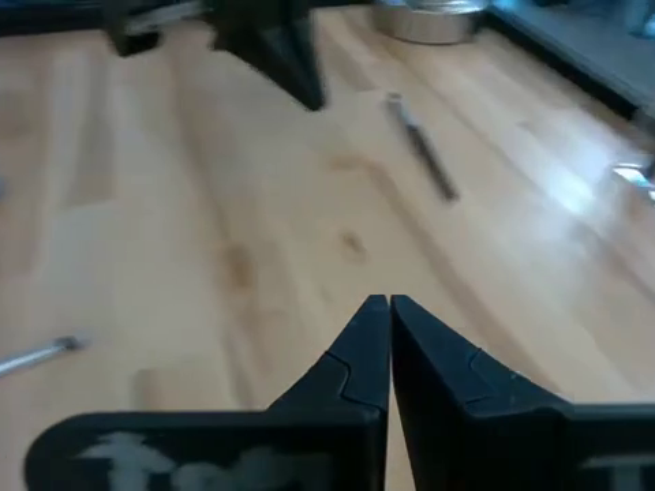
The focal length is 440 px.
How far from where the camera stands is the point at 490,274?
0.249 m

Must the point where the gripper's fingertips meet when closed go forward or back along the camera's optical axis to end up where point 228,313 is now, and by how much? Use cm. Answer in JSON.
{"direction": "forward", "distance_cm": 12.2}

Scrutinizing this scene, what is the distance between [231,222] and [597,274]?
0.219 meters

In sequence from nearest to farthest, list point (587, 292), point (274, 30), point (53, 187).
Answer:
point (587, 292) < point (274, 30) < point (53, 187)

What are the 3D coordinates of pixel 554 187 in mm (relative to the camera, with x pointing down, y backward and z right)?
(-41, -303, 160)

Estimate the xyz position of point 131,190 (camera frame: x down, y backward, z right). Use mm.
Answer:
(-36, -294, -126)

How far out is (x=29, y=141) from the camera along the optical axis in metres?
0.330

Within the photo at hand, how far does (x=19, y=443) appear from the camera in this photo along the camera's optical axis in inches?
7.37

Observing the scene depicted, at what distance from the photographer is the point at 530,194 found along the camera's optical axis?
29.8 cm

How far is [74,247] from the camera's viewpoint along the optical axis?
26.0cm

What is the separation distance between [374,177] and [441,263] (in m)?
0.085

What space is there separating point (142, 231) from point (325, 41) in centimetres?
29.9

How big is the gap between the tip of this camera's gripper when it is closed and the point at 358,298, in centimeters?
13.0

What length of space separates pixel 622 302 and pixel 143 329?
0.255 m

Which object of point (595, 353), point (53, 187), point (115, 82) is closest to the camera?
point (595, 353)

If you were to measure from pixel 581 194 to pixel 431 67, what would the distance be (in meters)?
0.201

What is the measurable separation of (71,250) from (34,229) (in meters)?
0.031

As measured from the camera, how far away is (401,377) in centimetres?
8.9

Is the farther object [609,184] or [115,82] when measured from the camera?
[115,82]

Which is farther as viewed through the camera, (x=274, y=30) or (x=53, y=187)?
(x=53, y=187)

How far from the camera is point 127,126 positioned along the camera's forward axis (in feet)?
1.131

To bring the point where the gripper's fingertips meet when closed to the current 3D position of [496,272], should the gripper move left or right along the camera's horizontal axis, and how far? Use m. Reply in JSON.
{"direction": "right", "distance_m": 0.080}

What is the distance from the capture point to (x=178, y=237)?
0.266 metres

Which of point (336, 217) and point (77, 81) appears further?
point (77, 81)

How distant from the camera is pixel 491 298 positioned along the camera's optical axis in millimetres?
238

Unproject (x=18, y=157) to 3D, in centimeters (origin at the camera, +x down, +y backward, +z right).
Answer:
(-6.1, -31.6, -21.3)

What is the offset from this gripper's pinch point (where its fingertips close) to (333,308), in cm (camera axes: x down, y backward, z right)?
(1.5, -12.4, -1.4)
